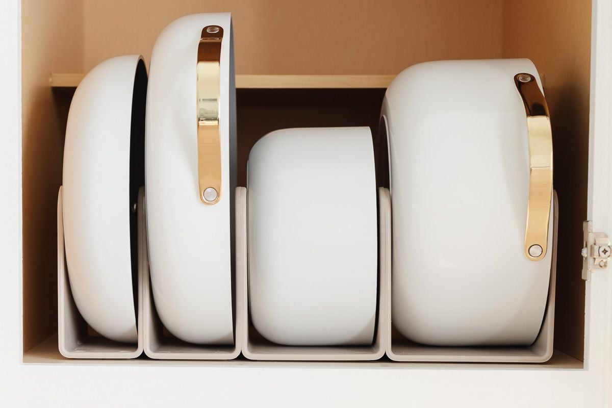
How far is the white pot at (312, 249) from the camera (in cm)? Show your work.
Opposite edges: (313, 128), (312, 345)
Real size ≈ 21.4 cm
Size in pixels = √((313 − 312)² + (345 − 128)²) = 217 px
Focal length ≈ 550 px
Distance from the camera = focal length × real size ÷ size in pixels = 550 × 21.4 ÷ 217 = 54.2 cm
